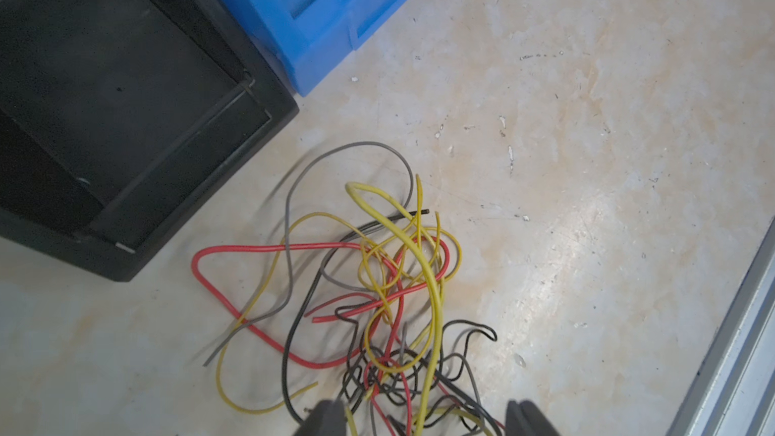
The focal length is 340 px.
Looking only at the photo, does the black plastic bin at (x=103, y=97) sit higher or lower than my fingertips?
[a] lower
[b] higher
b
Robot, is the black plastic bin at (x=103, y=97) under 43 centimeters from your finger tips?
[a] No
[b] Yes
b
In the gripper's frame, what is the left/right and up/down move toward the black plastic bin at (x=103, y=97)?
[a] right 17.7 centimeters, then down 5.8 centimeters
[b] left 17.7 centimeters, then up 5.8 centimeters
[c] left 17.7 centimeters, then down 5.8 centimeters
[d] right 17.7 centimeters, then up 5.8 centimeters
b
